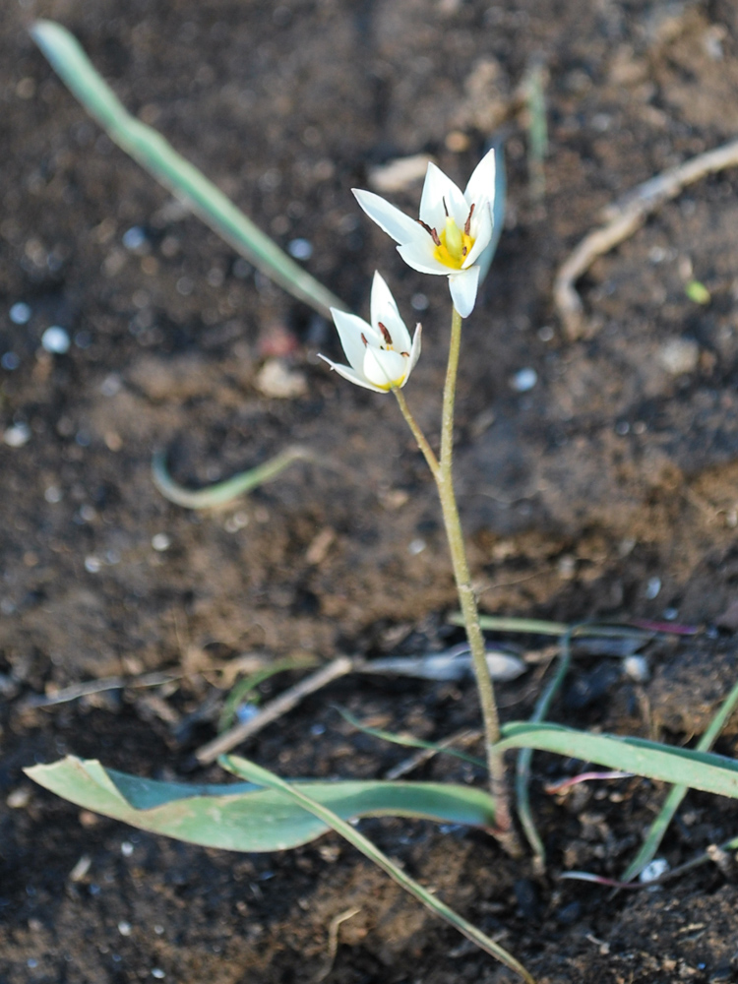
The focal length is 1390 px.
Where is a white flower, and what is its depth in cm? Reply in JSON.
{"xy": [444, 228], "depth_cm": 26.2}
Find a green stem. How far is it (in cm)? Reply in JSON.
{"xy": [464, 576], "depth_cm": 27.5}
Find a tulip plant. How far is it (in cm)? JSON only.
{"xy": [396, 371], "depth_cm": 25.8}
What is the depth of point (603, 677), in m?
0.34
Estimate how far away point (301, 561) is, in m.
0.40
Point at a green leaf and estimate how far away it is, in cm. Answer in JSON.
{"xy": [250, 803], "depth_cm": 29.0}
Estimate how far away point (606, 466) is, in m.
0.39
